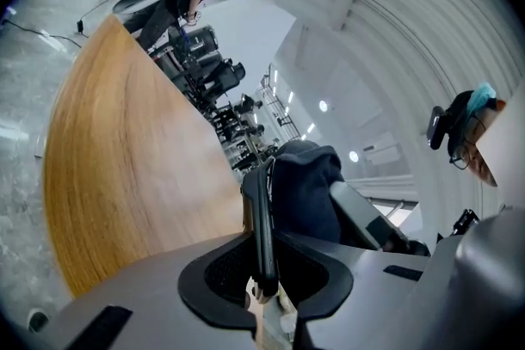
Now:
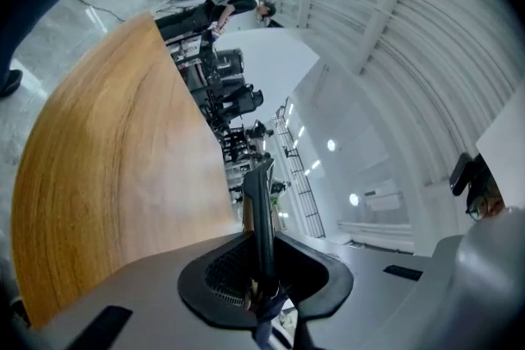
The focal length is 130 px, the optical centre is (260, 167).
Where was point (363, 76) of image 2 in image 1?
[345, 32]
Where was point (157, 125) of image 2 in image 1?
[152, 119]
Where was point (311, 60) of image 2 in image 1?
[287, 23]
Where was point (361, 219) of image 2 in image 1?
[363, 174]
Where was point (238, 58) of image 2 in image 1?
[210, 35]
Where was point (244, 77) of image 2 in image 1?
[220, 53]
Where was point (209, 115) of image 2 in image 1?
[193, 100]
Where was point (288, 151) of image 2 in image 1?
[281, 120]
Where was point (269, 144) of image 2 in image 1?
[260, 116]
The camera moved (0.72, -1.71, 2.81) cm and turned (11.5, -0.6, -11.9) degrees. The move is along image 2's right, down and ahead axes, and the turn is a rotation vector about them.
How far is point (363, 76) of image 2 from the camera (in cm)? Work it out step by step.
In image 1: (345, 32)
Lens distortion: too large to triangulate
Estimated depth ≈ 143.3 cm
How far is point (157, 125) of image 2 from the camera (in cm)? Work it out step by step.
In image 1: (152, 119)
Lens distortion: too large to triangulate
Estimated depth ≈ 27.7 cm
